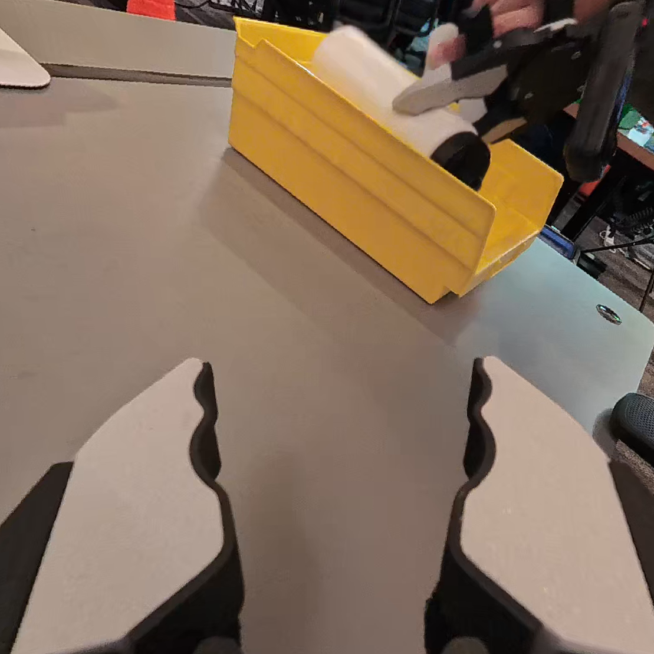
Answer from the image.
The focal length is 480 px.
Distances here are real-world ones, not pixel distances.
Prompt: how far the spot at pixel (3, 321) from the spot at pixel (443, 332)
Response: 31 centimeters.

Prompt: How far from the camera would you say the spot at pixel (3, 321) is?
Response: 26 centimeters.

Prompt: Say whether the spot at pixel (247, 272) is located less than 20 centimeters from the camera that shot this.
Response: No.

